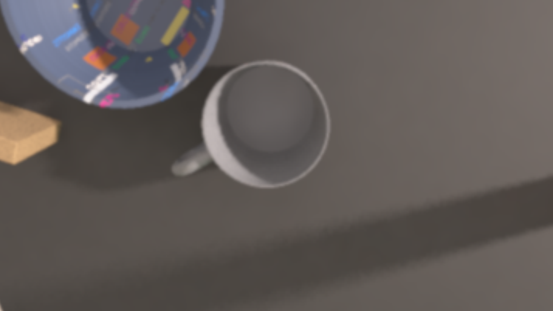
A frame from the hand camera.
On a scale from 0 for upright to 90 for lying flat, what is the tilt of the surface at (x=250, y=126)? Approximately 90°.
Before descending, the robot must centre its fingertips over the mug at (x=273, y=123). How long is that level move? Approximately 3.0 centimeters.
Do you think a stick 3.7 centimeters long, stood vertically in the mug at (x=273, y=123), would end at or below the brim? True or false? True.
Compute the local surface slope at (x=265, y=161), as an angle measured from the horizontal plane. Approximately 81°.
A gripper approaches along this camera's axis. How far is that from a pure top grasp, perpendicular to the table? Approximately 15°.
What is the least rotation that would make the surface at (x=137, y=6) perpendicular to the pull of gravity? Approximately 0°.
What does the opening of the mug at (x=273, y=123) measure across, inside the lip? Approximately 8.4 centimeters.
